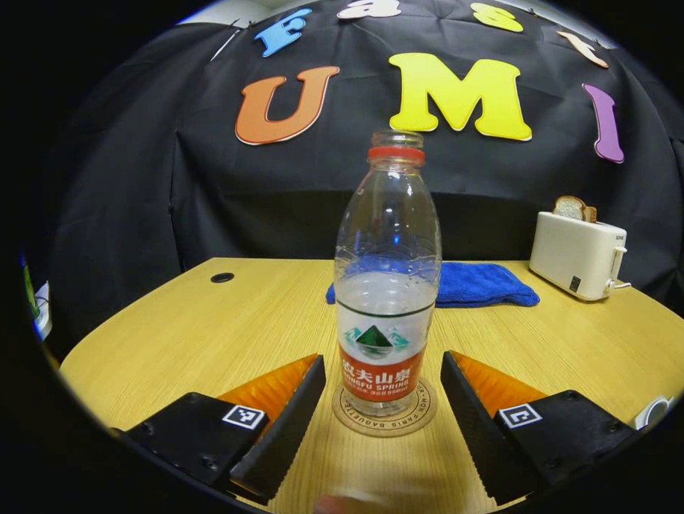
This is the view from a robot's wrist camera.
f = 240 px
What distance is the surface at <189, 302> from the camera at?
0.349 meters.
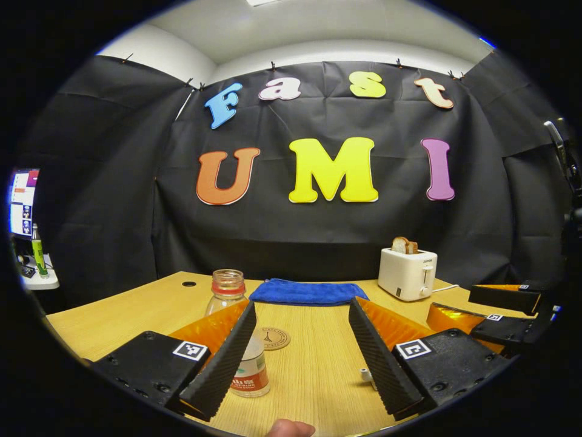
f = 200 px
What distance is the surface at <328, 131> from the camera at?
0.710 meters.
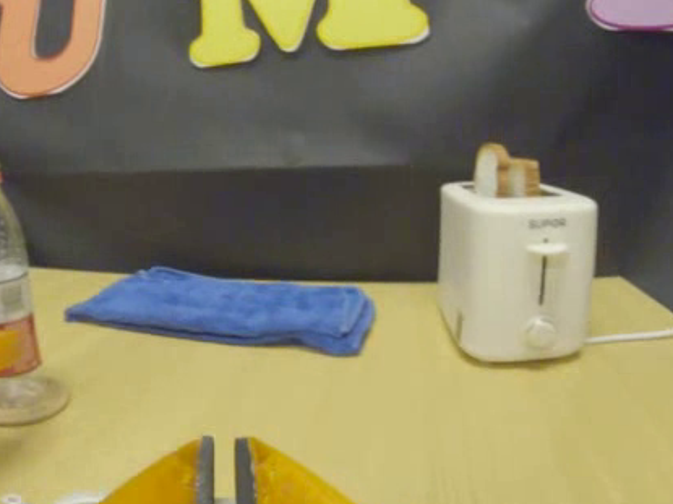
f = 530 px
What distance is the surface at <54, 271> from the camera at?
0.789 meters.
